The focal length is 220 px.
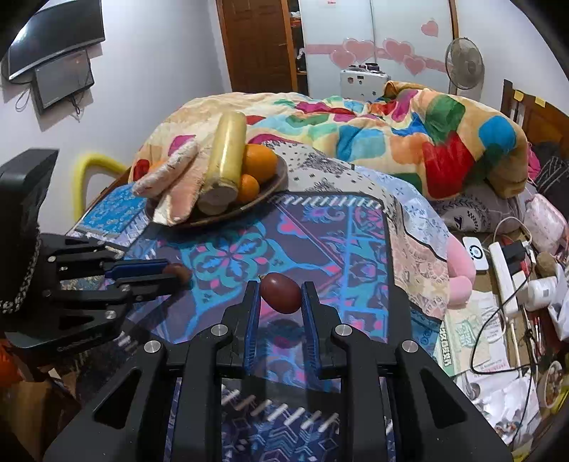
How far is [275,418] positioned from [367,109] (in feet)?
3.360

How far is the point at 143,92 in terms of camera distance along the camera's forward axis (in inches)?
46.61

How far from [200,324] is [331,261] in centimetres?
11.4

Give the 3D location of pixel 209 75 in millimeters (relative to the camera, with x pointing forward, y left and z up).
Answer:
(1939, 784, 1837)

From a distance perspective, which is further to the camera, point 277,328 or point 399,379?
point 277,328

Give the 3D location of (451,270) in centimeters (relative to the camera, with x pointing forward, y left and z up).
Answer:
(31.4, -32.7, -6.6)

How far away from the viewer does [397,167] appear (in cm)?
39.8

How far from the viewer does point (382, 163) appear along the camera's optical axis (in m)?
0.410

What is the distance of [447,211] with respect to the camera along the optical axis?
407 mm

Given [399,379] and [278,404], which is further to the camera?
[278,404]

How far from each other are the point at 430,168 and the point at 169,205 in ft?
1.599

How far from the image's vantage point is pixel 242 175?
220 millimetres

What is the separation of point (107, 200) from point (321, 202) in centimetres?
41.1

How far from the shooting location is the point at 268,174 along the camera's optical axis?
25.0cm

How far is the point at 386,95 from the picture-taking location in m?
0.805

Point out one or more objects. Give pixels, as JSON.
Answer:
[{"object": "standing fan", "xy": [463, 64]}]

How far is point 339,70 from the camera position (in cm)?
144.8
